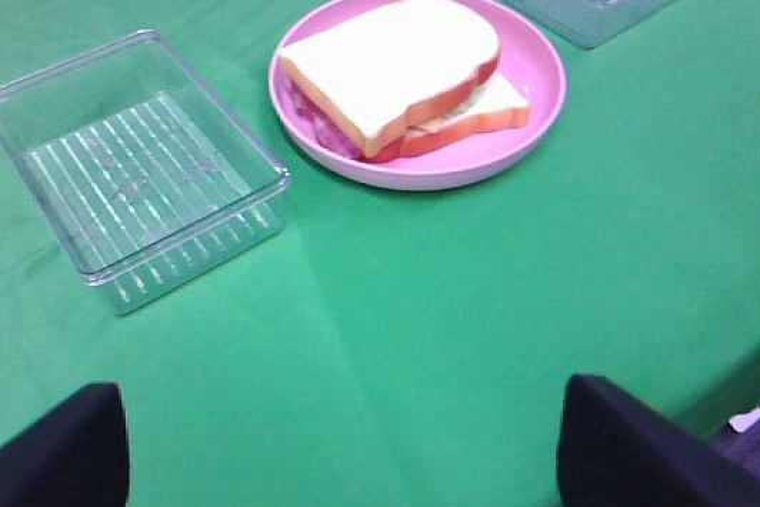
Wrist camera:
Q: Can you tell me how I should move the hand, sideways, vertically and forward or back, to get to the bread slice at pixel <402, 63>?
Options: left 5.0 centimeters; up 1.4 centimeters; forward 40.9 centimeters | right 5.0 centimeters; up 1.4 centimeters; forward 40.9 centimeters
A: right 5.0 centimeters; up 1.4 centimeters; forward 40.9 centimeters
